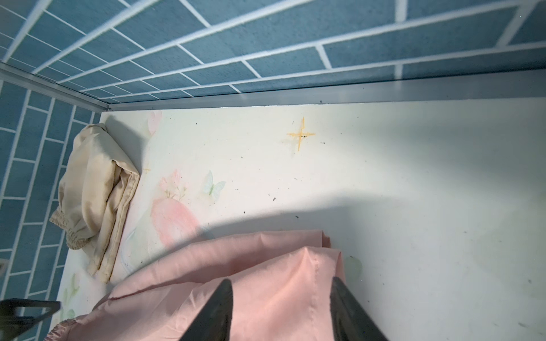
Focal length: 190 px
### Range to the spot at pixel (487, 75)? A rough figure will do.
150 mm.

### Range to the spot at pixel (103, 42)? A rough figure will do.
252 mm.

### Range to the spot at pixel (202, 94)? A rough figure will do.
346 mm.

### Range to the spot at pixel (281, 18)? A rough figure will do.
154 mm.

### Range to the spot at pixel (112, 276)? A rough figure will do.
388 mm.

### Range to the spot at pixel (498, 95)? A rough figure will do.
144 mm.

### what depth is the spot at pixel (275, 12) at
A rough figure will do.
150 mm.

### What distance separates the spot at pixel (275, 12) from the spot at pixel (112, 276)? A rough figure will do.
511 mm.

